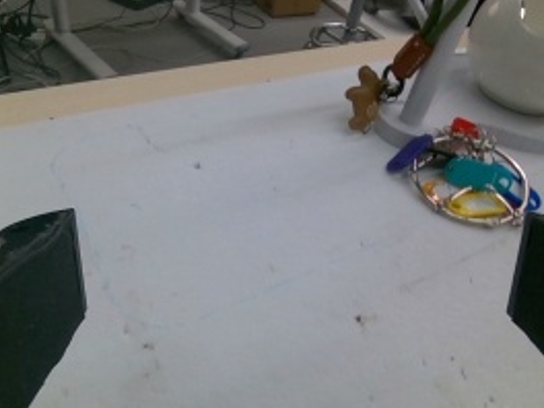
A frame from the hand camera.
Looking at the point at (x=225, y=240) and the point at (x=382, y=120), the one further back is the point at (x=382, y=120).
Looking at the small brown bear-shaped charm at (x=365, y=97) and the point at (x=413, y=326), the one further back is the small brown bear-shaped charm at (x=365, y=97).
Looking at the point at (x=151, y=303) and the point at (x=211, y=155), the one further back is the point at (x=211, y=155).
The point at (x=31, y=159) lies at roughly 302 mm from the camera.
